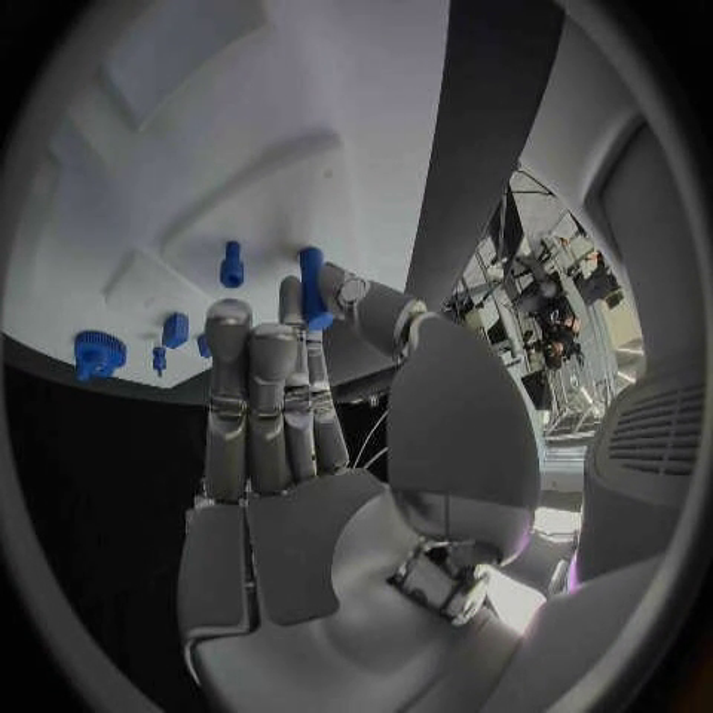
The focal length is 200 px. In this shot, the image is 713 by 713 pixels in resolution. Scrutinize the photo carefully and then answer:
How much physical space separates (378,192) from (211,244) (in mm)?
102

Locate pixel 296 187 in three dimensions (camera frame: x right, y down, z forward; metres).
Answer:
(-0.028, -0.068, 0.086)

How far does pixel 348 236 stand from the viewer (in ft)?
0.423

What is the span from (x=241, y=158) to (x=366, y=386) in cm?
139.9

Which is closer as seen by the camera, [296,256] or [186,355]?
[296,256]

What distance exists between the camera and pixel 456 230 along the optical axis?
15.2 cm

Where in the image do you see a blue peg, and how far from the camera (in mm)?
(314,290), 113 mm

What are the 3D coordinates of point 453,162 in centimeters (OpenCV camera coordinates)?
(6.5, -9.8, 9.4)

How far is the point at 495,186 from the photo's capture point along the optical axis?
0.110 m

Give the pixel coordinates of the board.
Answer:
(223, 134)

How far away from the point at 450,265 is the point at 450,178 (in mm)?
107

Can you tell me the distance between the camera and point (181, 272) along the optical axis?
0.329 feet

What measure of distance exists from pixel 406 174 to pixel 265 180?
7.9cm

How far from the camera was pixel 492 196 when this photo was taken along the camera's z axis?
119mm

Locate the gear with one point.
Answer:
[100, 355]

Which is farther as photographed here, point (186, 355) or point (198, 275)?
point (186, 355)

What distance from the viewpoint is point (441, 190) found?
0.114 metres

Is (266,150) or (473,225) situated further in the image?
(473,225)

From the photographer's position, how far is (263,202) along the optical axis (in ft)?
0.282

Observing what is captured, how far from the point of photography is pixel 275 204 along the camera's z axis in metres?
0.089
